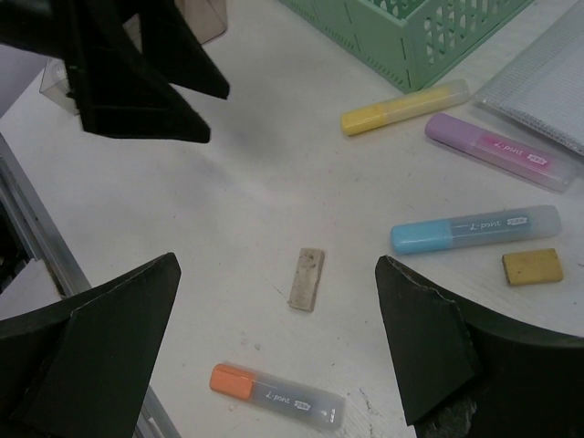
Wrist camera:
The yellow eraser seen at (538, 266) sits 24.5 centimeters from the camera.
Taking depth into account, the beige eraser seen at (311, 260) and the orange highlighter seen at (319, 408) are 11.8 centimeters apart.
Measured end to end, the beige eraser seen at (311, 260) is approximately 5.3 centimeters.
